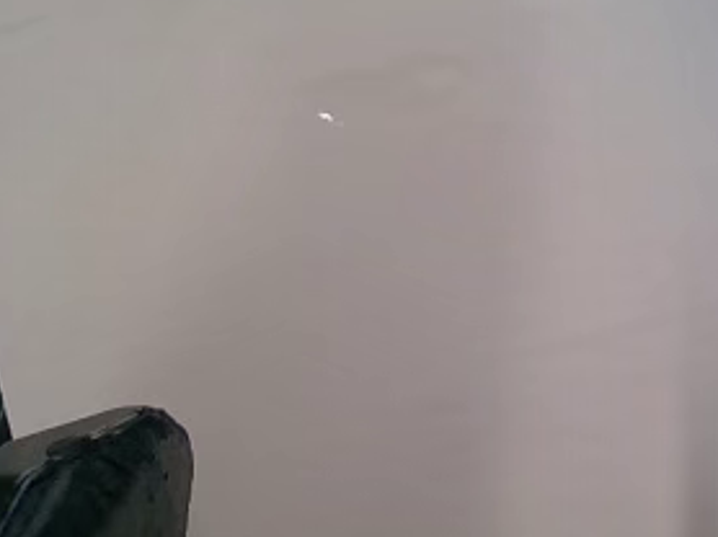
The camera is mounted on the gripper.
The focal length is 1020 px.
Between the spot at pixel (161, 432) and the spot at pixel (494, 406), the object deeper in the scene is the spot at pixel (494, 406).
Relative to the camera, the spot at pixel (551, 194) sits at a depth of 6.9 inches.
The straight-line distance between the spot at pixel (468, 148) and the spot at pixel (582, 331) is 1.6 inches.
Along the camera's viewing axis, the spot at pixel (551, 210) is 6.8 inches out.
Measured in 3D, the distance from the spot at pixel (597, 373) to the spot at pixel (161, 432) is 3.3 inches.
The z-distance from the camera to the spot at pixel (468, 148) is 7.2 inches.
